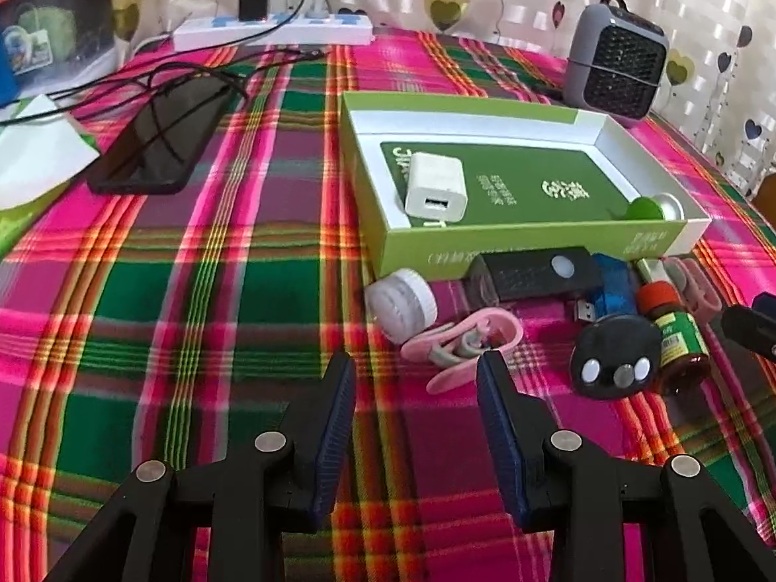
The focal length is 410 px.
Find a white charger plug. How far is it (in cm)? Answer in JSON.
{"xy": [437, 194], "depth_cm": 21.6}
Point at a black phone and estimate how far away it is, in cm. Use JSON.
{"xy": [154, 155], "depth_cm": 22.2}
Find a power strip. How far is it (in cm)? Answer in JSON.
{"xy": [202, 33], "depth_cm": 38.8}
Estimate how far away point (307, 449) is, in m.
0.075
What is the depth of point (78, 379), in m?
0.124
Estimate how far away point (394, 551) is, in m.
0.110
